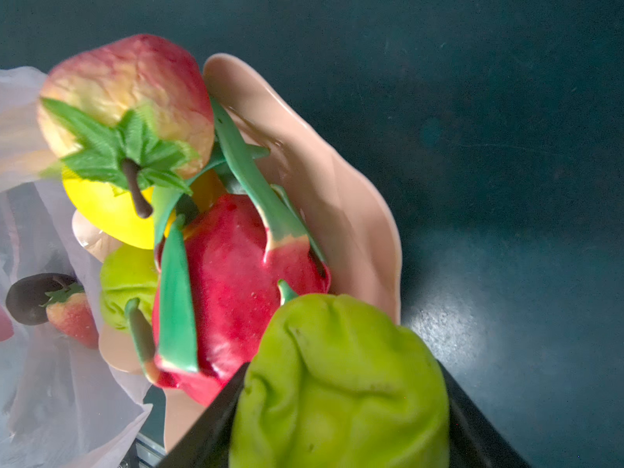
Looking at this photo, what's the depth of the spot at (394, 428) in centimetres?
~6.2 cm.

how far apart the spot at (605, 202) and the spot at (242, 264)
Give it in centimetres.
~17.4 cm.

Determine whether the spot at (178, 434) is positioned at a distance of less than 41 cm from the camera.
Yes.

the depth at the spot at (605, 202) in centimetres?
~11.3 cm.

How far is it from the spot at (254, 330) over to the spot at (178, 434) in centimetres?
~15.4 cm.

Say the depth of the spot at (503, 163). Give it in centimetres.
~13.0 cm.

I'd like to know the distance between the spot at (394, 428) and the spot at (503, 163). Give it in centimetres.
~13.2 cm.

